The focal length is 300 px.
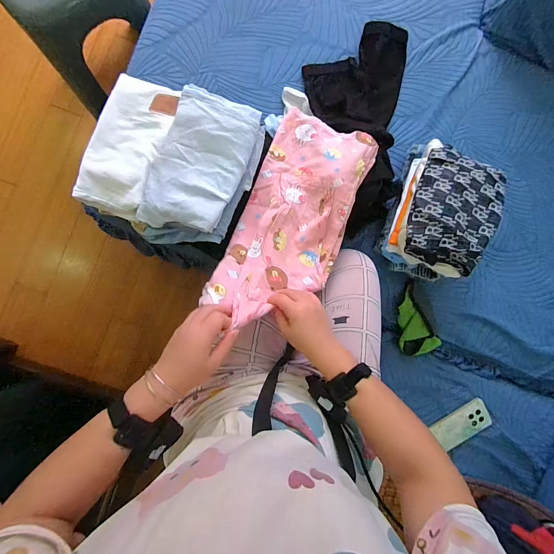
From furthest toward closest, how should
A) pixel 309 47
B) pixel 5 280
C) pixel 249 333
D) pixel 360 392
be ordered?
1. pixel 5 280
2. pixel 309 47
3. pixel 249 333
4. pixel 360 392

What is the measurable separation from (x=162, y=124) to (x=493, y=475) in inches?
43.35

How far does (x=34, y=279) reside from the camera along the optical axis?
3.820ft

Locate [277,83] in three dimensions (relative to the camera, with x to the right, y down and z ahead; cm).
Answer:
(0.2, -47.8, 74.3)

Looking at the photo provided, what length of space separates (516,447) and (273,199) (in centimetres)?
86.6

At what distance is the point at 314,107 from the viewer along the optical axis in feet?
2.431

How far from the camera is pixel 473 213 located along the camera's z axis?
581mm

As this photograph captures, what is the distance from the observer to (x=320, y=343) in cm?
47.7

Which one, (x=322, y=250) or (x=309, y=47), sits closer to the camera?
(x=322, y=250)

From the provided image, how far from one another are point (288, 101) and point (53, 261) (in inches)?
40.92

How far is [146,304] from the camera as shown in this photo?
1.166m

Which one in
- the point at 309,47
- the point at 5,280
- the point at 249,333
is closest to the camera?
the point at 249,333

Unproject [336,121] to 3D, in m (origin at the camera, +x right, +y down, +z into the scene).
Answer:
(0.146, -0.382, 0.737)

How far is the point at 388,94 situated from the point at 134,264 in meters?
1.011

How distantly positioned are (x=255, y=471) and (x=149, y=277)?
1007 millimetres

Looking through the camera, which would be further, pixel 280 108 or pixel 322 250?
pixel 280 108

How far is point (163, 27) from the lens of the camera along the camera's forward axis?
718 millimetres

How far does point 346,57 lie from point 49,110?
107.9 centimetres

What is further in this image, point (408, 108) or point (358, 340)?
point (408, 108)

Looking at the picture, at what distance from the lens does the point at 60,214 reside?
1.131 m

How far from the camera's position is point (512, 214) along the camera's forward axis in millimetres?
761

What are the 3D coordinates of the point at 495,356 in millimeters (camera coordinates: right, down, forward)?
(559, 204, 769)

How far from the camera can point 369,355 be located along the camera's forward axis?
22.49 inches
